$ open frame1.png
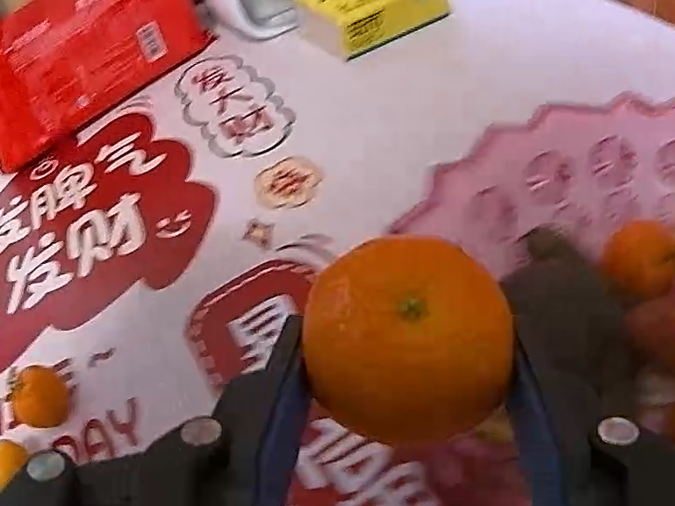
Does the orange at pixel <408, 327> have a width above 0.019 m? yes
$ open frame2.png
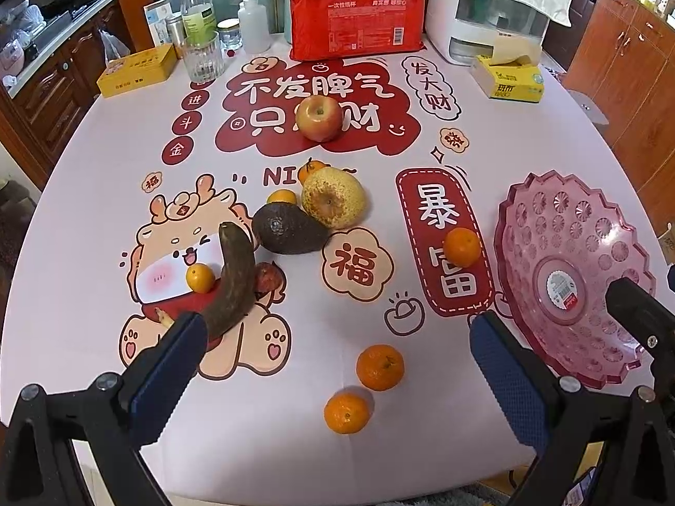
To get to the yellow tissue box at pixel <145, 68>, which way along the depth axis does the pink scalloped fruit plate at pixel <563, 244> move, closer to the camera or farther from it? farther
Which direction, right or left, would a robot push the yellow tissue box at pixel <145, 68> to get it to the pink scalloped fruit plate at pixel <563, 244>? right
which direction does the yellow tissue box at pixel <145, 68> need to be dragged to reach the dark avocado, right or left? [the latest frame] right
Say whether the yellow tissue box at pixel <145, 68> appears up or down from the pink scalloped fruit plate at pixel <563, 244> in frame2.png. up
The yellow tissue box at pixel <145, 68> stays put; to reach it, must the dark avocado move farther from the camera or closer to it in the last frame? farther
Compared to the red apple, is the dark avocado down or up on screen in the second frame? down
